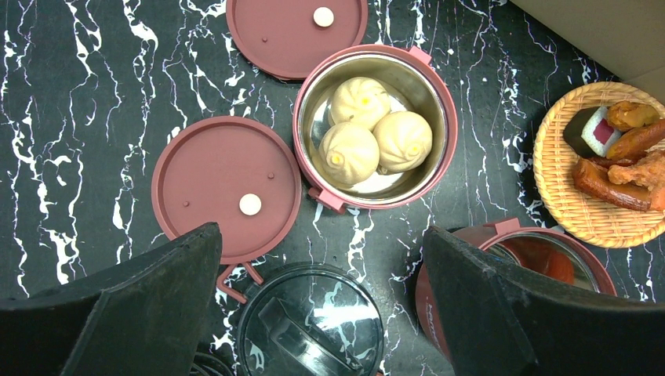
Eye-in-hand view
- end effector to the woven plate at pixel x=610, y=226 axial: 11.8 cm
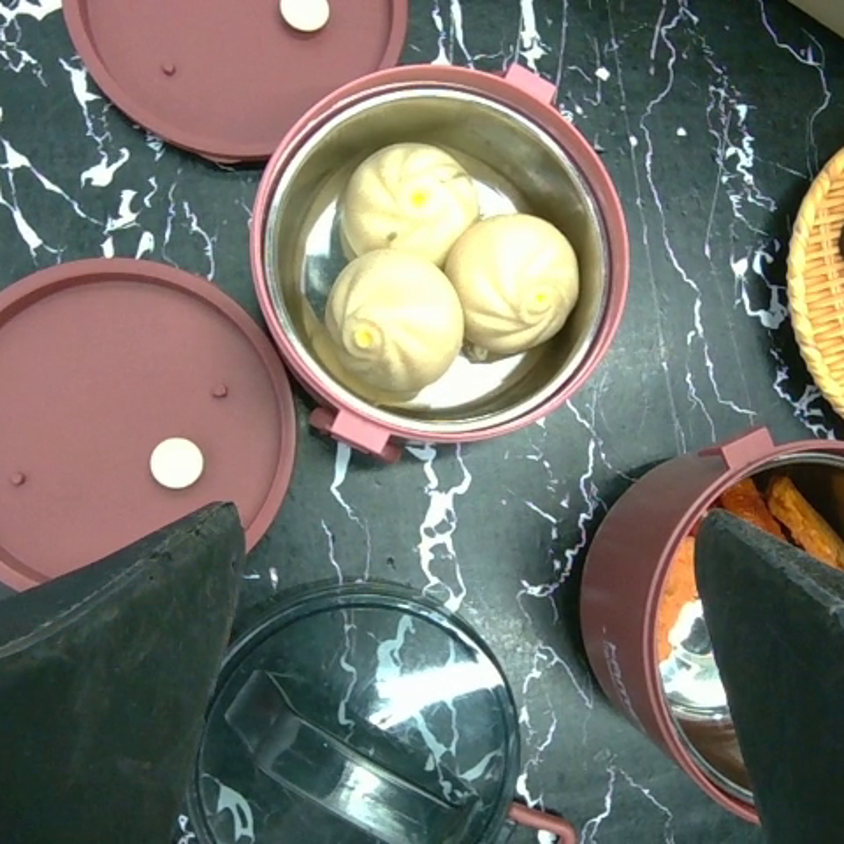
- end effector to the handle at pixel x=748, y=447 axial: 9.0 cm
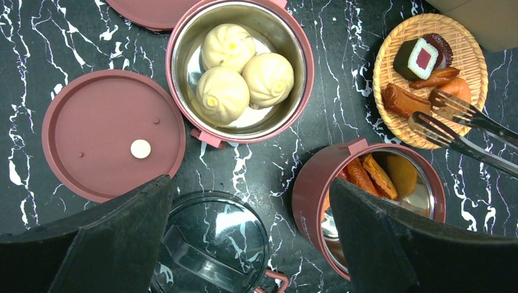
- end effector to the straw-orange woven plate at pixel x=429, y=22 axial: 26.7 cm
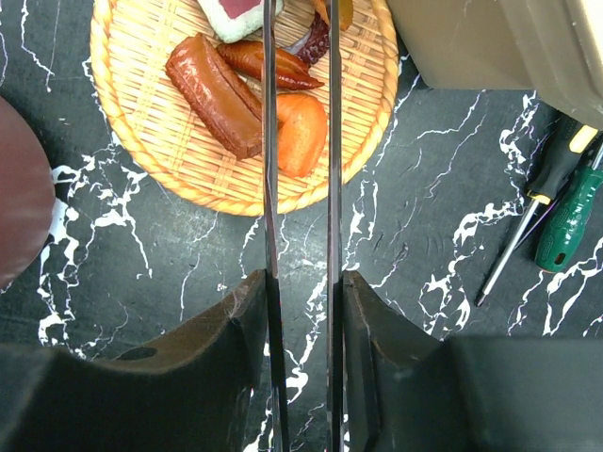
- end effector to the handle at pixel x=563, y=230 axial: 11.7 cm
